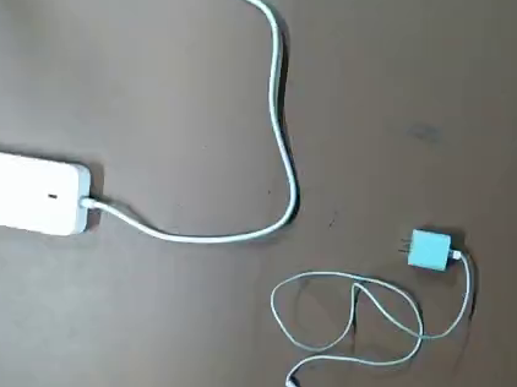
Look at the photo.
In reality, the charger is 5.0 centimetres wide.
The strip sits 57.3 centimetres from the camera.
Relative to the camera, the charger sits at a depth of 55.5 centimetres.
